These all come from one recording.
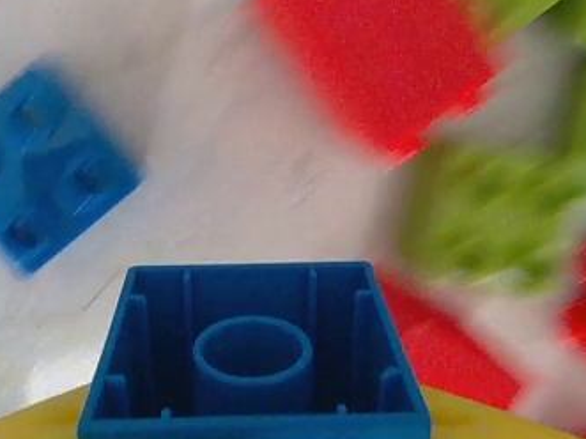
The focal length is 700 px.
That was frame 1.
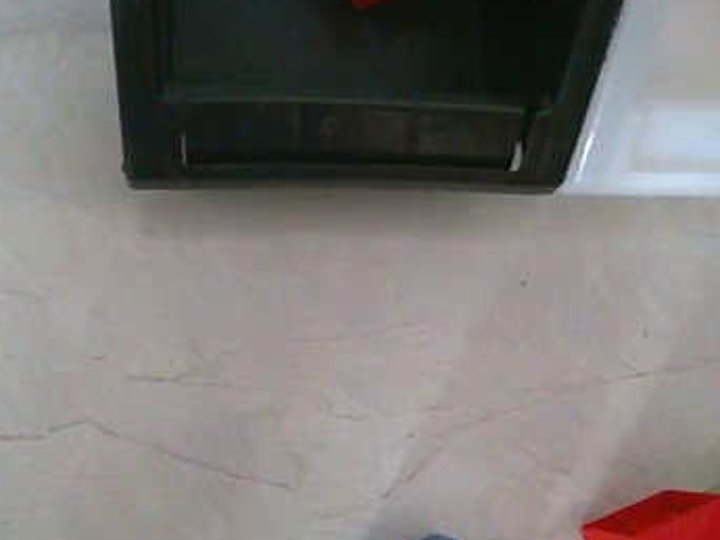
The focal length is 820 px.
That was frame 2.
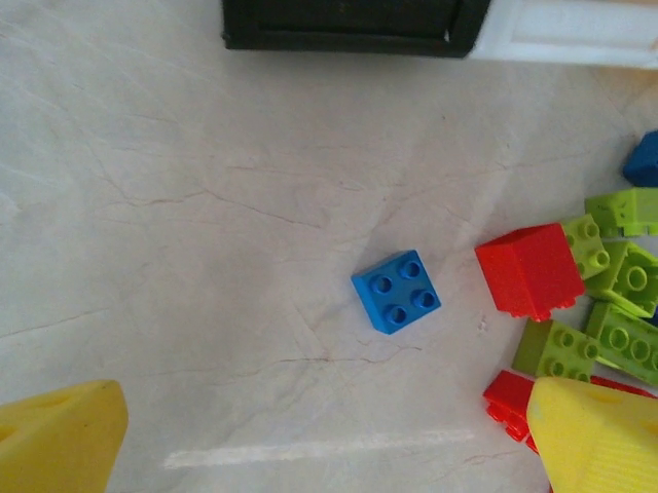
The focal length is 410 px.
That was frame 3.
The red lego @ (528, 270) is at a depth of 195 millimeters.
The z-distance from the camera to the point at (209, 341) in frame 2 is 234 millimeters.
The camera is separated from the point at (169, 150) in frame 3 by 195 millimeters.
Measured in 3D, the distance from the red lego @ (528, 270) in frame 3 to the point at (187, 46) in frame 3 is 201 millimeters.
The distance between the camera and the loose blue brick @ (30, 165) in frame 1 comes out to 130 millimeters.
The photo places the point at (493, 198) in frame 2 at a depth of 260 millimeters.
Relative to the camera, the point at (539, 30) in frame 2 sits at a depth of 227 millimeters.
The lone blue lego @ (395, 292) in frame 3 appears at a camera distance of 191 millimeters.
